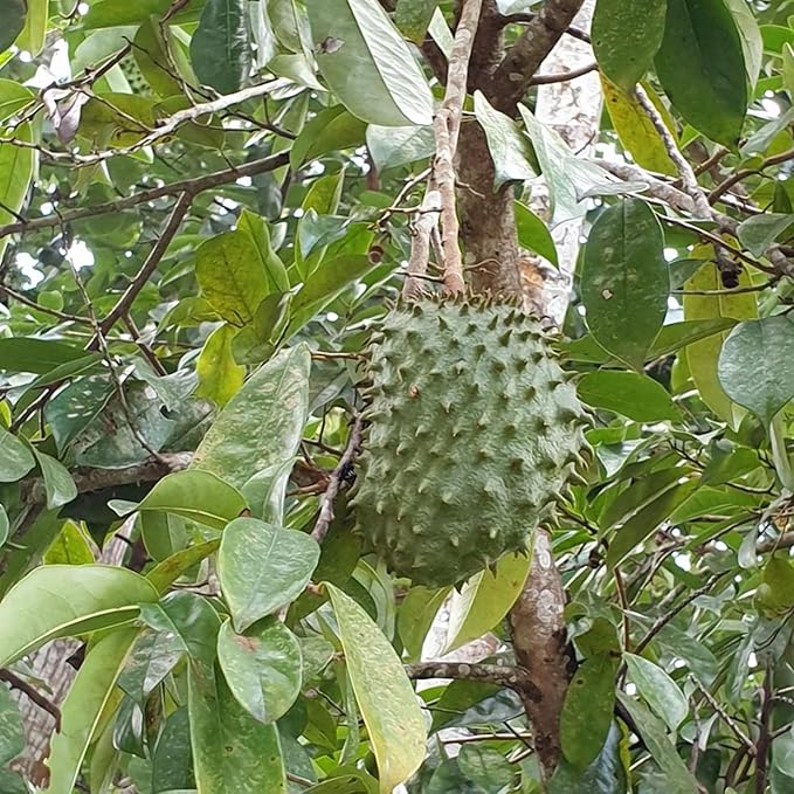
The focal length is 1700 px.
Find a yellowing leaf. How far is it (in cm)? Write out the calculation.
Position in the image: (485, 600)
Opposite edges: (444, 651), (527, 554)
Apparent span = sqrt((527 - 444)^2 + (651 - 554)^2) = 128 px
Actual span ≈ 8.8 cm
Depth = focal length * actual span / apparent span = 1700 * 8.8 / 128 = 116.9 cm
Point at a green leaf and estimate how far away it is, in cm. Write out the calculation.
Position in the image: (626, 281)
Opposite edges: (626, 200), (627, 363)
Apparent span = sqrt((627 - 626)^2 + (363 - 200)^2) = 163 px
Actual span ≈ 10.5 cm
Depth = focal length * actual span / apparent span = 1700 * 10.5 / 163 = 109.5 cm
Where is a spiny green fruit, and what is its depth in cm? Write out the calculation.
Position in the image: (463, 436)
Opposite edges: (435, 586), (487, 301)
Apparent span = sqrt((487 - 435)^2 + (586 - 301)^2) = 290 px
Actual span ≈ 17.9 cm
Depth = focal length * actual span / apparent span = 1700 * 17.9 / 290 = 104.9 cm
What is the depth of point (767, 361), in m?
1.08
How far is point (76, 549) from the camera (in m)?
1.35
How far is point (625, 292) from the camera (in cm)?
109.6
